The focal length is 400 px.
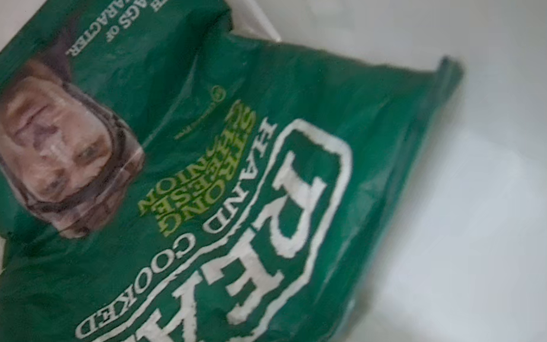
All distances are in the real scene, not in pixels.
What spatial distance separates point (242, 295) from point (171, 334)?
33 millimetres

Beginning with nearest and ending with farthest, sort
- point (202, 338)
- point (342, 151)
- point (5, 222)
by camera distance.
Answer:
point (342, 151)
point (202, 338)
point (5, 222)

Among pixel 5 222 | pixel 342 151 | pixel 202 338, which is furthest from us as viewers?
pixel 5 222

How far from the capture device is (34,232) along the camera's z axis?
20.3cm

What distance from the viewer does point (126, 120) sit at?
0.660 feet

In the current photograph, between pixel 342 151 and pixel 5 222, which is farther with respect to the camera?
pixel 5 222

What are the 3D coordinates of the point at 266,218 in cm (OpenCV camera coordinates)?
(-0.4, 1.7, 15.7)

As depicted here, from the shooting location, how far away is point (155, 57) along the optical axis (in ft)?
0.650

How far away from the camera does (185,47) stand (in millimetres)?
204

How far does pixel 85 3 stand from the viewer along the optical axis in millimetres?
181

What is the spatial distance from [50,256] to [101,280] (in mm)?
45

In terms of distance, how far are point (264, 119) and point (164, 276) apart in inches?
2.94

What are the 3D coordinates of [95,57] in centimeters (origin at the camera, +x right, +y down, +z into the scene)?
(-8.6, -5.1, 18.8)

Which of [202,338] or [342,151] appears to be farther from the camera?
[202,338]

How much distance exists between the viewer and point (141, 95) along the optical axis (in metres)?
0.201

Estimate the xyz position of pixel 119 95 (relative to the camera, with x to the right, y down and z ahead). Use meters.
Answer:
(-0.077, -0.035, 0.197)

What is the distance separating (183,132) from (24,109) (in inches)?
3.17

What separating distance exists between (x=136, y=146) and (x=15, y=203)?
7.5cm

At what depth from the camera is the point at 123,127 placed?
202 millimetres

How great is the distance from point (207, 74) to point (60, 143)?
0.081 meters

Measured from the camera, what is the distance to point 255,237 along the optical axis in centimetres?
15.9

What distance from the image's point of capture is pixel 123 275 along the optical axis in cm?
17.4

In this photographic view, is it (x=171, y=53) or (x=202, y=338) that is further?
(x=171, y=53)
